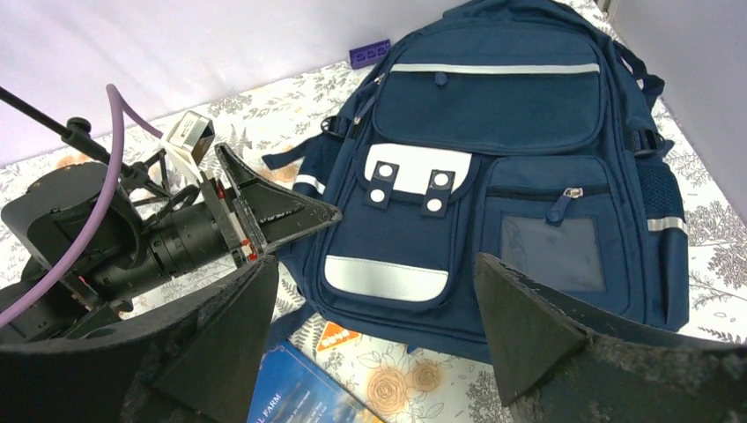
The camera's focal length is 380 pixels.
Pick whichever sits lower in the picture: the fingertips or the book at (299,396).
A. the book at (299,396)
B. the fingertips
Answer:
A.
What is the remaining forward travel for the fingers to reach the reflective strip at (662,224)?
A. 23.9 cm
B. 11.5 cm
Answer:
B.
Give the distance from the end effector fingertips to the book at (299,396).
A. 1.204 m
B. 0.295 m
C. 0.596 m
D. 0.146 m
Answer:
B.
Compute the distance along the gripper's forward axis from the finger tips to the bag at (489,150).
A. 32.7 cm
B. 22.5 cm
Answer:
B.
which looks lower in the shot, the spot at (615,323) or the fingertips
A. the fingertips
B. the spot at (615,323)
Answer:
B.
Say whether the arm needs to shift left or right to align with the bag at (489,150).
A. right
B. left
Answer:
A.
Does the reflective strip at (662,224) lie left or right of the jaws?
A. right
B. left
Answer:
A.
